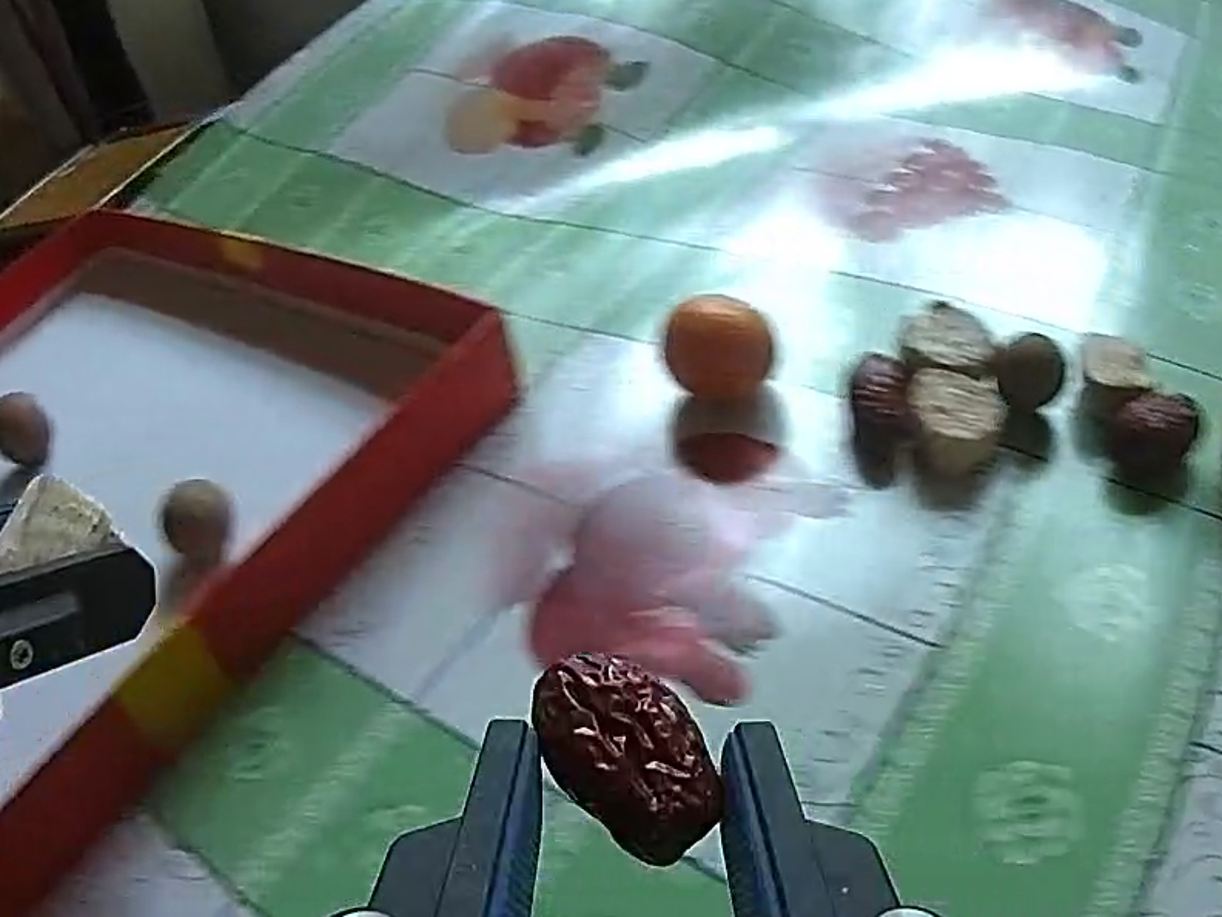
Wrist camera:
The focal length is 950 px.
Input: Figure out the length of the red date seen at x=617, y=737. [centimeters] Reply in plain English.
Output: Approximately 2.9 cm.
Input: 0.8 cm of clearance, enough for the red date seen at x=617, y=737?
Output: No
Input: How far off is the red date seen at x=617, y=737 from whoever took this picture (centimeters)? Reply in plain English.
Output: Somewhere near 11.7 cm.
